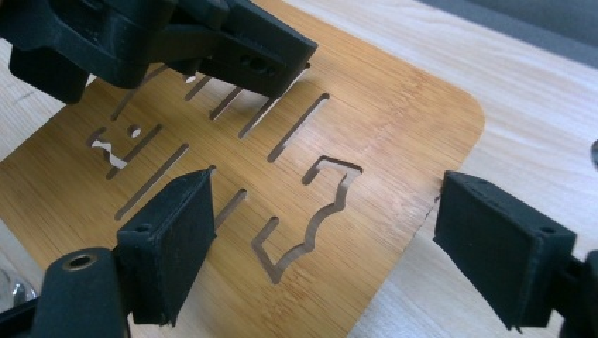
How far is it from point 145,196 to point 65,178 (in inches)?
1.23

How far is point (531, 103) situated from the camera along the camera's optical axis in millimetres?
230

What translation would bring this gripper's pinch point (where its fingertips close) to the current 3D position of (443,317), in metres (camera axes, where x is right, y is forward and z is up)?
(0.066, 0.043, -0.070)

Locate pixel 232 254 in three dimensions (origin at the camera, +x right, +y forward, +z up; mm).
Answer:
(-19, 87, -24)

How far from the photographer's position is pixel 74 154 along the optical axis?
0.348 feet

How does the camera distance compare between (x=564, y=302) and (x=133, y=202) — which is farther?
(x=133, y=202)

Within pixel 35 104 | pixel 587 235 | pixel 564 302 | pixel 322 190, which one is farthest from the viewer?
pixel 35 104

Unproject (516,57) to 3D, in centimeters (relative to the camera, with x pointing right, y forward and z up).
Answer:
(18.5, 25.6, 9.4)

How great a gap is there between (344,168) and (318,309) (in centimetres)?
4.0

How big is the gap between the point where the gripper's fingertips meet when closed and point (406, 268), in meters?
0.090

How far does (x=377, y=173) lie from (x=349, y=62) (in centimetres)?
4.2

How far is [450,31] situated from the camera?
27.3 centimetres

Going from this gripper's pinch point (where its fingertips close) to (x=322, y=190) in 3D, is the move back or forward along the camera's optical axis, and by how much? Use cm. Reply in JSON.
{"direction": "back", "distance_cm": 2.2}

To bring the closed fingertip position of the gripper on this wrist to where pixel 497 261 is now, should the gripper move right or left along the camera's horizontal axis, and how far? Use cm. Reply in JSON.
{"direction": "right", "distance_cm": 3.6}

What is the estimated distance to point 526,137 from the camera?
213 millimetres

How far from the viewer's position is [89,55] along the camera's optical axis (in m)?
0.061

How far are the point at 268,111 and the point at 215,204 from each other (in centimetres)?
3.5

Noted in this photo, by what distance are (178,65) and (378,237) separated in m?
0.069

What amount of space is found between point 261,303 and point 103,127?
84 mm

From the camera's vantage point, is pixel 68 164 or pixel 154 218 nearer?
pixel 154 218

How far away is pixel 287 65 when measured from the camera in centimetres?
10.3

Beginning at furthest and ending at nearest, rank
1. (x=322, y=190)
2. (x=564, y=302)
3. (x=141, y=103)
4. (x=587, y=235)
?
(x=587, y=235) → (x=141, y=103) → (x=322, y=190) → (x=564, y=302)

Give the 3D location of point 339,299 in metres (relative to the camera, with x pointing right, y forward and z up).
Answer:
(0.011, 0.078, -0.034)

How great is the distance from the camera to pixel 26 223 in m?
0.098

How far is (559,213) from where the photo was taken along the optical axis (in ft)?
0.605

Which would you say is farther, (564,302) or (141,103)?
(141,103)

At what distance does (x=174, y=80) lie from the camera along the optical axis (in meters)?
0.115
